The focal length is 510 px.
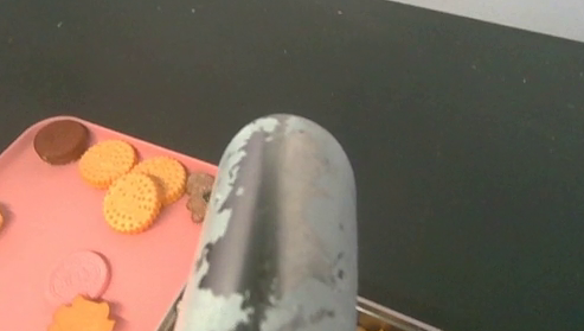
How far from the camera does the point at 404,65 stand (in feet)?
1.705

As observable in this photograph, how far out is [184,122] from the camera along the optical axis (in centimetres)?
46.9

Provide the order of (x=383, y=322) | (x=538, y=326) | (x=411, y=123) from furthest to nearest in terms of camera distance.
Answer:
1. (x=411, y=123)
2. (x=538, y=326)
3. (x=383, y=322)

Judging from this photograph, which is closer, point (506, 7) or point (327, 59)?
point (327, 59)

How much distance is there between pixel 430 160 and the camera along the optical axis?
0.438 m

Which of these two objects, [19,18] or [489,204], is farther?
[19,18]

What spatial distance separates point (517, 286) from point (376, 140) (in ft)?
0.519

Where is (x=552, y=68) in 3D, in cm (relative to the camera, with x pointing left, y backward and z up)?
(-25.7, -51.6, 9.7)

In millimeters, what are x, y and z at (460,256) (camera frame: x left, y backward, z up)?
(-120, -379, -64)

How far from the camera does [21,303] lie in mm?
352

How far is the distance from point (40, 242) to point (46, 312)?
0.196 ft

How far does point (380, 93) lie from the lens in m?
0.493

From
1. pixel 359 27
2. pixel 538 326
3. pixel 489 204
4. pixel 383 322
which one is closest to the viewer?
pixel 383 322

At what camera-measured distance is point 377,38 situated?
550mm

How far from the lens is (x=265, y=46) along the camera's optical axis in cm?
54.2

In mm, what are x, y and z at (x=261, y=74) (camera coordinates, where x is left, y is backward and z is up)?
(31, -512, 92)

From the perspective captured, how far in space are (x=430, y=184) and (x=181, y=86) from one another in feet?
0.830

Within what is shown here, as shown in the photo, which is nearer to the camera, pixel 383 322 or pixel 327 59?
pixel 383 322

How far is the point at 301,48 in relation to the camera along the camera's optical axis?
0.539 meters

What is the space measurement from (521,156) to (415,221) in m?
0.118

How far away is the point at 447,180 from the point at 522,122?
104 mm

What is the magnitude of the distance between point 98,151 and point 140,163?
0.120 ft

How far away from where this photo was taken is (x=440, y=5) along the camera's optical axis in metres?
0.596
